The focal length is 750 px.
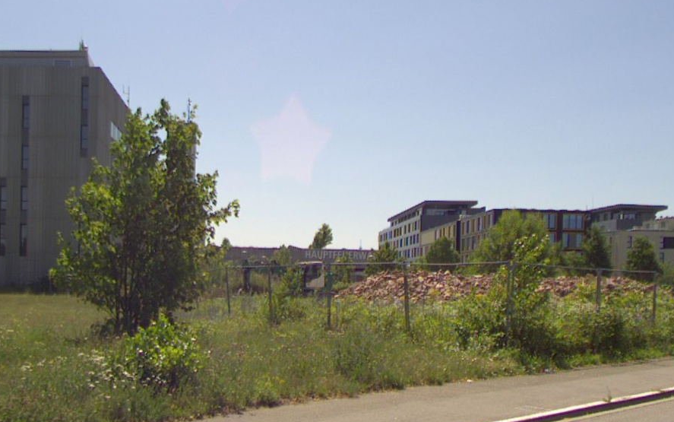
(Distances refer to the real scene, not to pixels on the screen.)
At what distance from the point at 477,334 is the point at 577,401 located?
495cm

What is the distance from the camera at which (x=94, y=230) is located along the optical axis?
15.0m

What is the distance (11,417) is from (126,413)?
135cm

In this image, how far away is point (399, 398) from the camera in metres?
10.0

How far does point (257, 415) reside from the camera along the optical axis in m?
8.39

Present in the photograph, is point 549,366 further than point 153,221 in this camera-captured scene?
No

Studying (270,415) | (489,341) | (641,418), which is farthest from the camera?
(489,341)

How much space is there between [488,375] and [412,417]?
4.50 metres

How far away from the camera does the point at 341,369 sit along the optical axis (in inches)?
429

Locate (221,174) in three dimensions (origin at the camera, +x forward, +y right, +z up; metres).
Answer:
(17.07, -2.65, 0.81)

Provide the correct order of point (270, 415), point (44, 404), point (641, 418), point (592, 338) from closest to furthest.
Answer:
point (44, 404) → point (270, 415) → point (641, 418) → point (592, 338)

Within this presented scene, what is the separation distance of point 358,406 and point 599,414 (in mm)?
3110

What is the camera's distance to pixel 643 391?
1177cm

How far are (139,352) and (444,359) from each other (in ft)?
19.4

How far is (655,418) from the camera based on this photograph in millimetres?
9718

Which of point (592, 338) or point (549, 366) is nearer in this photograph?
point (549, 366)

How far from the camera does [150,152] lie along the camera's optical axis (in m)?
16.1

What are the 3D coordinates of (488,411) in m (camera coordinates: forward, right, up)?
(9.23, 1.80, -2.32)

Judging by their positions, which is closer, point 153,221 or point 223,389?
point 223,389

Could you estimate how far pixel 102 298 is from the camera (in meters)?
15.2

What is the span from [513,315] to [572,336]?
2.11m

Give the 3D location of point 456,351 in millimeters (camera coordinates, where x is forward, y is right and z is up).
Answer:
(13896, 2118, -2448)

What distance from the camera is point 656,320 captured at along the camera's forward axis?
19729 millimetres
